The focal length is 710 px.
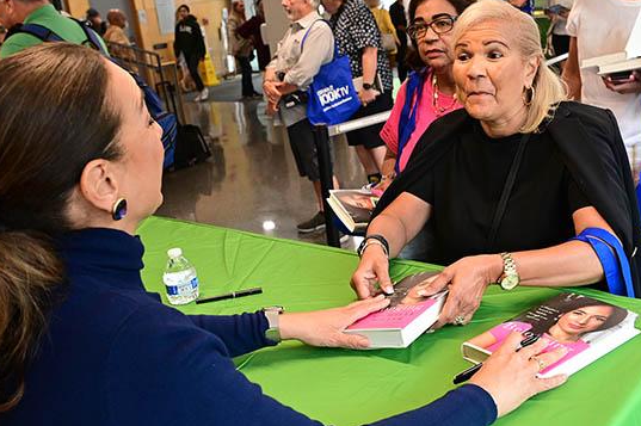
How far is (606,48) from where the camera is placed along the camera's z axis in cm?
243

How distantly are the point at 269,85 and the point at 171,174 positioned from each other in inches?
110

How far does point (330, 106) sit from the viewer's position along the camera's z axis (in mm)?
4426

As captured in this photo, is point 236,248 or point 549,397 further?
point 236,248

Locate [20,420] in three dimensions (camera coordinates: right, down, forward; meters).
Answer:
(-0.38, 0.26, 0.94)

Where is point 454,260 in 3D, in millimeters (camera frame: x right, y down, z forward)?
(365, 130, 1906)

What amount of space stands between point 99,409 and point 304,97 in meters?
3.77

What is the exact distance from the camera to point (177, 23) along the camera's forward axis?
12.9 meters

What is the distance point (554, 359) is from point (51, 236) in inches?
31.1

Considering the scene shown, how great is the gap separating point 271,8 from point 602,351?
9398 mm

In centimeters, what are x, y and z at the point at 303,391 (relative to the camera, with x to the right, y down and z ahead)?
(-3, 32, 129)

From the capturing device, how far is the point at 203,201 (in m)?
5.95

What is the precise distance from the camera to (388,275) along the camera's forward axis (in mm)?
1648

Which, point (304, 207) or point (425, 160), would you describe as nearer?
point (425, 160)

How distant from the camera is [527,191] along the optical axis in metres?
1.75

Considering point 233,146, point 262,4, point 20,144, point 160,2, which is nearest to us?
point 20,144

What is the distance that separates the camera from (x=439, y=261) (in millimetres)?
2006

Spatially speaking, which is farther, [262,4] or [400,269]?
[262,4]

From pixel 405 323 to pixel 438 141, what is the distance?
2.43 ft

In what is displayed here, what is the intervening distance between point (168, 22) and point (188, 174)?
927 centimetres

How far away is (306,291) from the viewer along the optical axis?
1731 mm

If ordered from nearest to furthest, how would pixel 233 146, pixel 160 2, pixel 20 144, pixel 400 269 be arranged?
pixel 20 144, pixel 400 269, pixel 233 146, pixel 160 2

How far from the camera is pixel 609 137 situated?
5.73 feet
